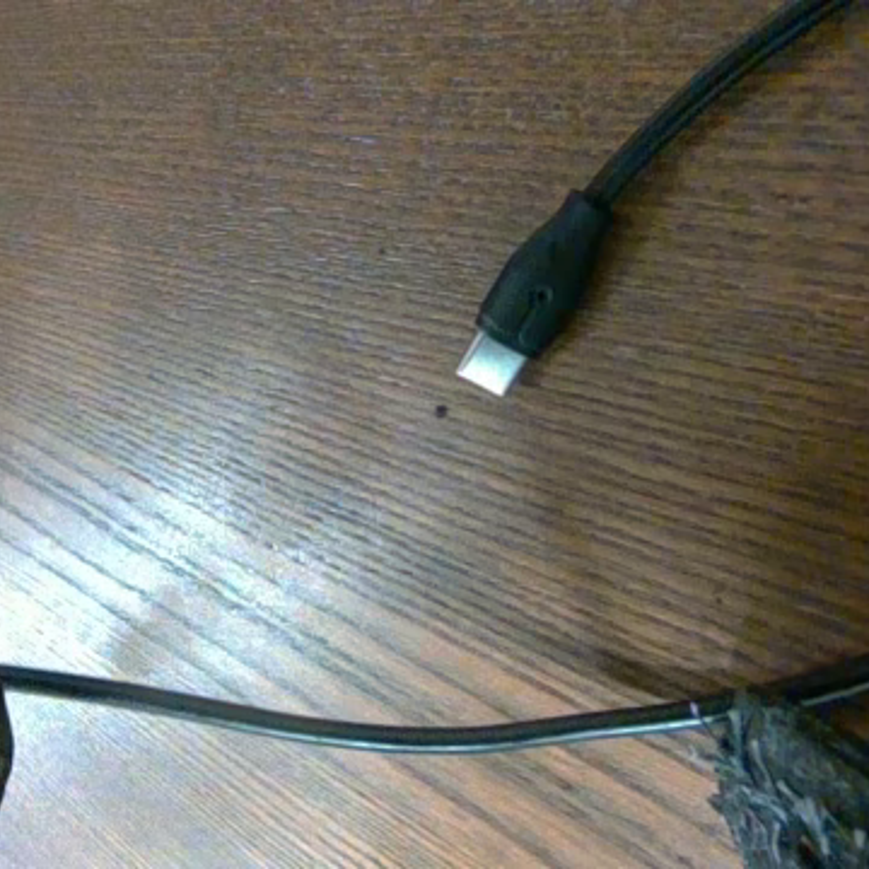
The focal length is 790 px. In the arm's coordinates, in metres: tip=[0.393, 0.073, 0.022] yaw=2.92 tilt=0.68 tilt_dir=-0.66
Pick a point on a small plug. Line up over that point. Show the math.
Small plug: pixel (534, 298)
Where the gripper would land: (495, 635)
Offset right in the image ~ 0.007 m
Offset up in the image ~ 0.051 m
Image right, in the arm's axes = (cos(yaw), sin(yaw)) = (cos(2.92), sin(2.92)) = (-0.976, 0.220)
Image up, in the arm's axes = (-sin(yaw), cos(yaw)) = (-0.220, -0.976)
Move = offset right * image right + offset up * image up = 0.007 * (-0.976, 0.220) + 0.051 * (-0.220, -0.976) = (-0.018, -0.048) m
New position = tip + move = (0.393, 0.073) + (-0.018, -0.048) = (0.375, 0.025) m
Length of the move = sqrt((-0.018)**2 + (-0.048)**2) = 0.051 m
Lined up before moving (within 0.02 m)? 0.051 >= 0.02, so no
